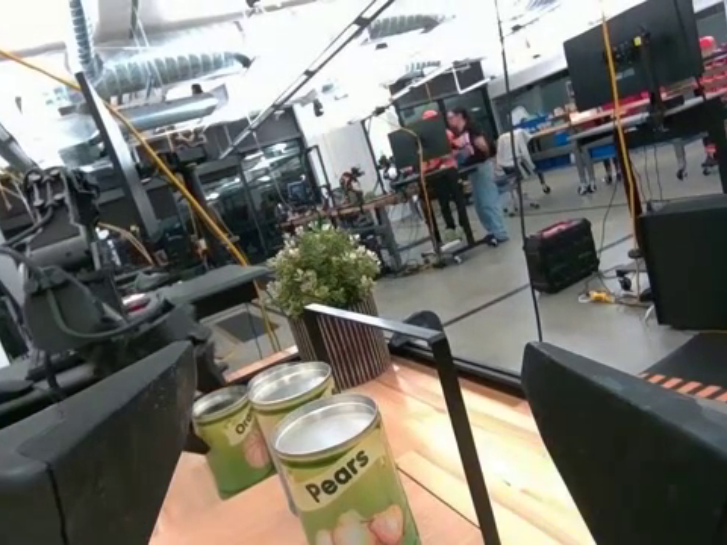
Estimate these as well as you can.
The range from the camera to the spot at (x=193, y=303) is 1.07 m.
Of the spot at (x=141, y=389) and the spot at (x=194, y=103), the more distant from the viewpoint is the spot at (x=194, y=103).
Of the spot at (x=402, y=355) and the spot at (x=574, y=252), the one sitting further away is the spot at (x=574, y=252).
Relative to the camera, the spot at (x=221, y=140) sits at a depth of 4.94 m.
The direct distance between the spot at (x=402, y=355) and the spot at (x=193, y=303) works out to 0.54 m.
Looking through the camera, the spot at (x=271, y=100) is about 4.96 m away.
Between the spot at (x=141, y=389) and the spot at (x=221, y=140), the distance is 5.25 m.
